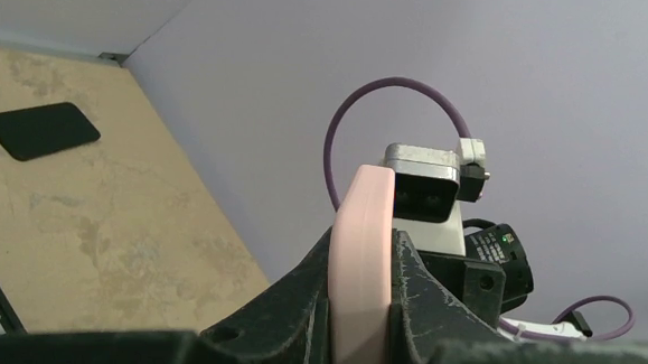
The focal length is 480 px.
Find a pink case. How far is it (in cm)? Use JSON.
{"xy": [358, 253], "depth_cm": 10.1}
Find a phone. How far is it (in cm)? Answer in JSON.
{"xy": [36, 131], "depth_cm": 63.4}
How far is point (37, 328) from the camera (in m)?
0.49
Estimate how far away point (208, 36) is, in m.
0.91
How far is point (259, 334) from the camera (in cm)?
7.1
